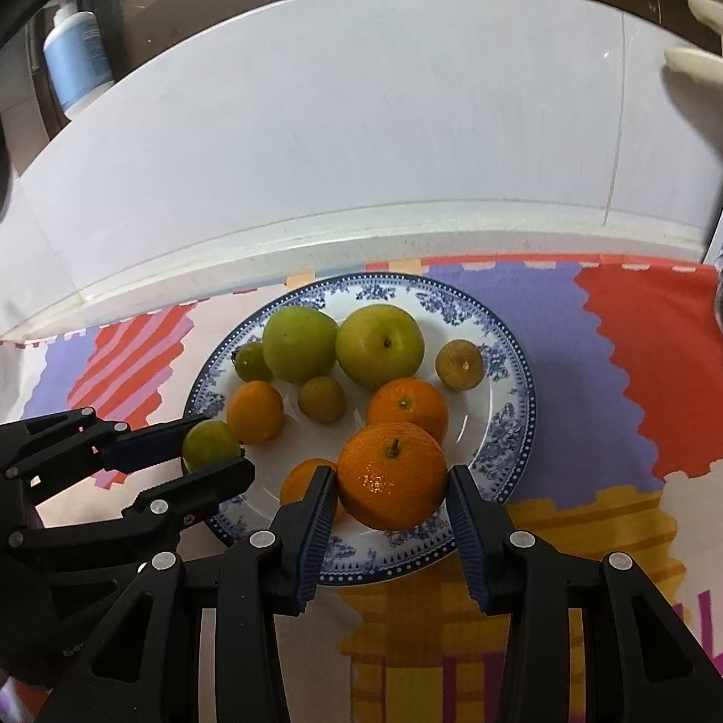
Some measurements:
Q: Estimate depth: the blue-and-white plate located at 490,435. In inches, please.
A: 6.8 in.
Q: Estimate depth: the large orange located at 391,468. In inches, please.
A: 4.3 in.
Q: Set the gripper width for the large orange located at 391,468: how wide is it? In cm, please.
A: 3.7 cm.
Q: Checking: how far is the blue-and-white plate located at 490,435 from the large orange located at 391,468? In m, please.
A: 0.082 m.
